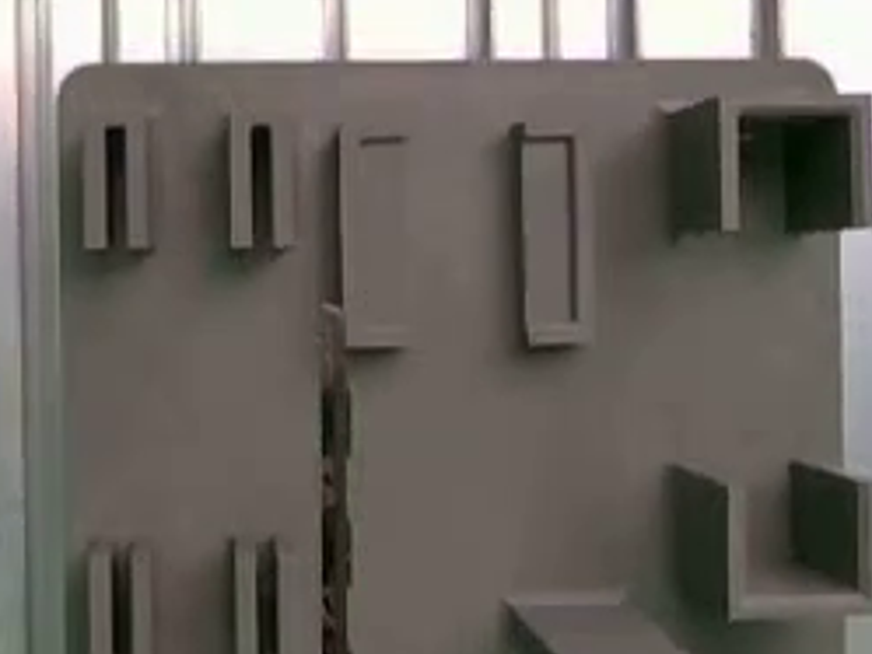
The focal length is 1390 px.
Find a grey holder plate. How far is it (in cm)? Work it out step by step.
Pixel: (579, 260)
Edge pixels: (70, 497), (869, 488)
Size in pixels = √((869 - 70)² + (497 - 488)²) = 799 px
Real size ≈ 19.9 cm
Depth = focal length · real size / size in pixels = 1390 · 19.9 / 799 = 34.6 cm
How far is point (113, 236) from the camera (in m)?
0.351
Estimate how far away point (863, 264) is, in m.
0.376
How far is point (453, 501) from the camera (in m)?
0.366
